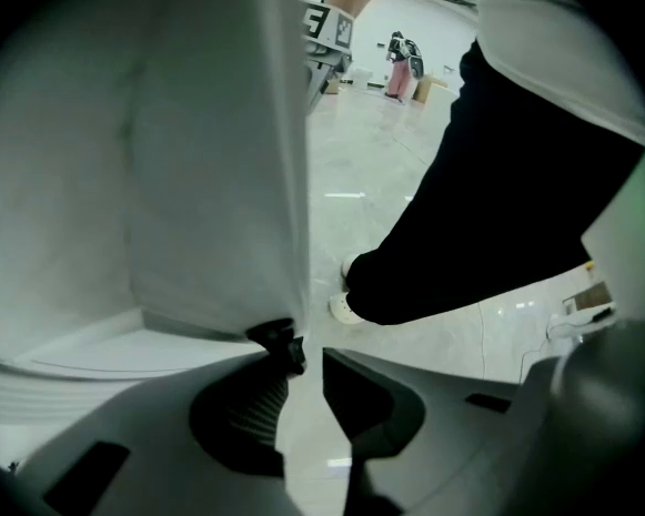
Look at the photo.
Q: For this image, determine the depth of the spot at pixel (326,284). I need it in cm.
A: 68.0 cm
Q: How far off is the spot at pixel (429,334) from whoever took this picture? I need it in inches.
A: 24.3 in
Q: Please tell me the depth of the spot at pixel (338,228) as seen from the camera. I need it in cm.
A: 81.8 cm
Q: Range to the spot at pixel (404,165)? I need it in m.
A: 1.175 m
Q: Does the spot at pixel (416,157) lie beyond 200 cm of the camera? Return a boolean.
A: False
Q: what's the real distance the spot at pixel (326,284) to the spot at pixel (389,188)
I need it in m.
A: 0.769 m
